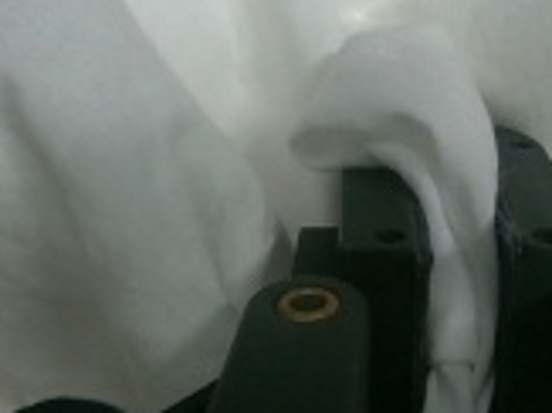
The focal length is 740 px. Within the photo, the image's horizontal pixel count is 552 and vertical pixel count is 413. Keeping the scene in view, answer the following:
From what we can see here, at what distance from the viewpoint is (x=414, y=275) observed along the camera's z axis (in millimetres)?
78

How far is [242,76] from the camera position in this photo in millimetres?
109

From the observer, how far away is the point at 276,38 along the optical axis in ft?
0.35

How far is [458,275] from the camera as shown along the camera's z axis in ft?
0.27

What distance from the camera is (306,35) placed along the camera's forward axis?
0.11 m

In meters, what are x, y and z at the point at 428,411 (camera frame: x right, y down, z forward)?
(0.017, 0.023, 0.083)

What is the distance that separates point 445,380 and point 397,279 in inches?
0.57

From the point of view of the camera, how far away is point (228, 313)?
93mm

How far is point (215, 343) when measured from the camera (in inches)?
3.68

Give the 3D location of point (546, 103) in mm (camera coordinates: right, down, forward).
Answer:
(38, -14, 98)

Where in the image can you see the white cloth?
(414, 99)

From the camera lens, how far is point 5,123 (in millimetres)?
96
